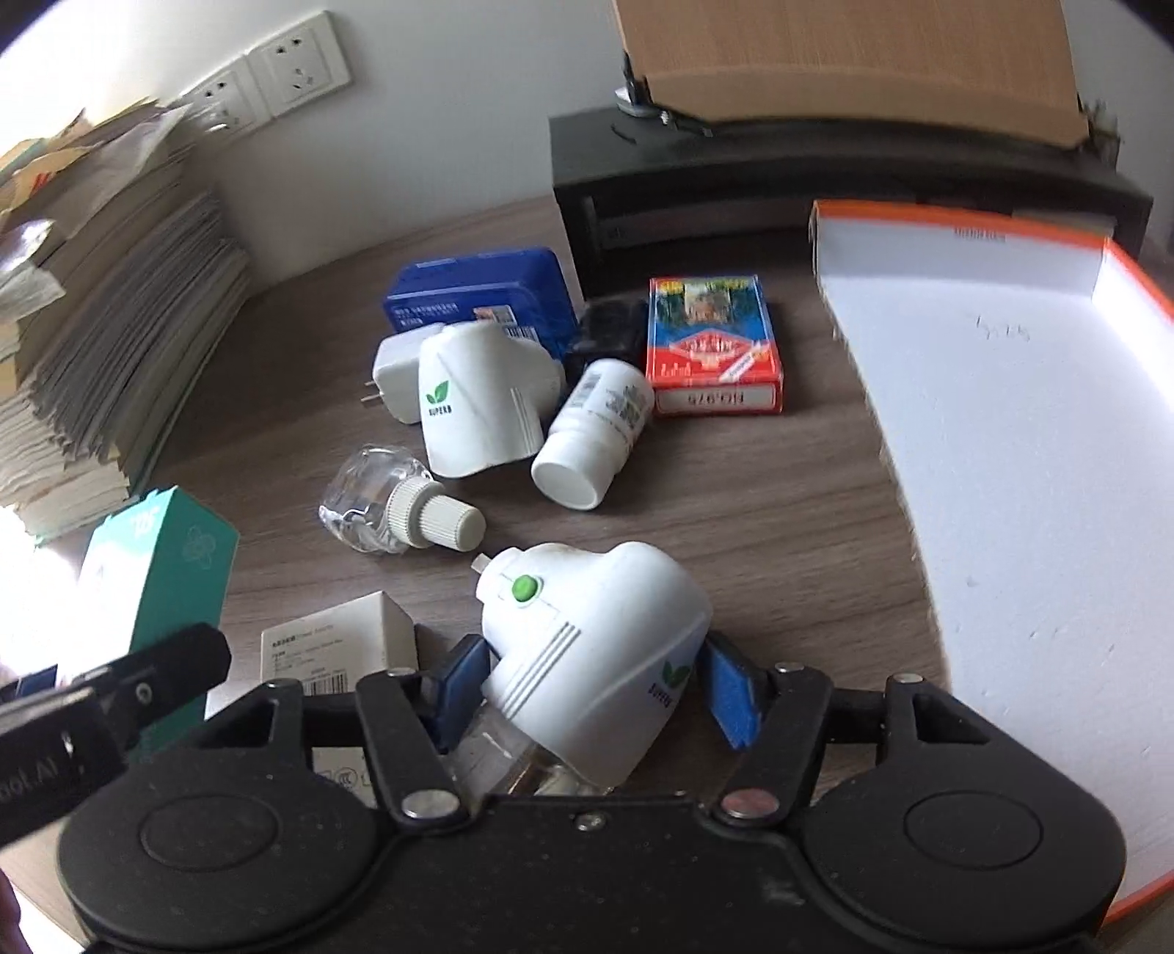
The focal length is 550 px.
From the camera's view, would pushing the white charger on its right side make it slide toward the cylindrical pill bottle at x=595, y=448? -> no
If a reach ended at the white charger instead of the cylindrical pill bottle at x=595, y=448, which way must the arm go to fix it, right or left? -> right
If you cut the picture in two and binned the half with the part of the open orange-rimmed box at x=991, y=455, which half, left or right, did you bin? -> right
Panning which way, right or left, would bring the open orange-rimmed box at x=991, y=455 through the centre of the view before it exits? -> right
